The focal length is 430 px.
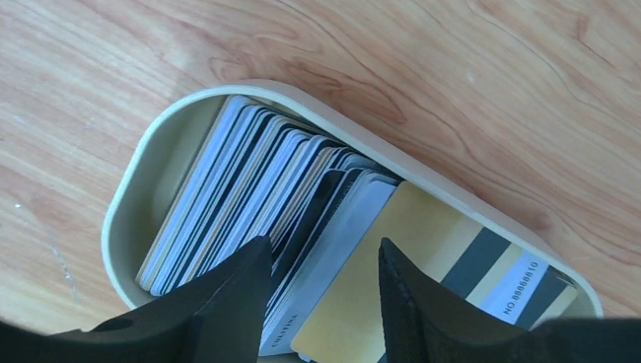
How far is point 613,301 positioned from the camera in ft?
0.658

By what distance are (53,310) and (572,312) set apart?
0.240m

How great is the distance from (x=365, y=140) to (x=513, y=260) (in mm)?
73

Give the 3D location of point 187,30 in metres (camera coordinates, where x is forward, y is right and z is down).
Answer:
(0.169, -0.052, -0.059)

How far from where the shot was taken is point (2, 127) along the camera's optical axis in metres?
0.185

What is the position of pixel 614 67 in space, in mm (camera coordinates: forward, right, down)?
(167, 120, -46)

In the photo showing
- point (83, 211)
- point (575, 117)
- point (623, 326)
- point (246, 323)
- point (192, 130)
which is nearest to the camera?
point (623, 326)

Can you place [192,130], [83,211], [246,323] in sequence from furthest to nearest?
[83,211] → [192,130] → [246,323]

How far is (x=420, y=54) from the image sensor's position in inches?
6.63

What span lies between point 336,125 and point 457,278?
2.94 inches

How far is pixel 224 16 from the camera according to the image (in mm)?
167

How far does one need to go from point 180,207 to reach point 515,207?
0.465 feet

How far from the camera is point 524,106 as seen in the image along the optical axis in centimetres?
17.3

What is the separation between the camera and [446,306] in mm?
84

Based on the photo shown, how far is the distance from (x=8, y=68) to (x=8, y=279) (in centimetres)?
10.2

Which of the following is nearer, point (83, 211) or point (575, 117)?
point (575, 117)

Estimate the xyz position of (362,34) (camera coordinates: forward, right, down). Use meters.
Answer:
(0.167, 0.017, -0.058)

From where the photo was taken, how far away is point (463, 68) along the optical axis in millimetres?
169

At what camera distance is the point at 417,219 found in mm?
150

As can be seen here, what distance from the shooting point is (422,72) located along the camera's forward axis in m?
0.171

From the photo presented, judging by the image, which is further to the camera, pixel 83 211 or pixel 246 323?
pixel 83 211

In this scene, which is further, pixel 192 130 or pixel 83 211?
pixel 83 211

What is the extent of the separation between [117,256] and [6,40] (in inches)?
3.91
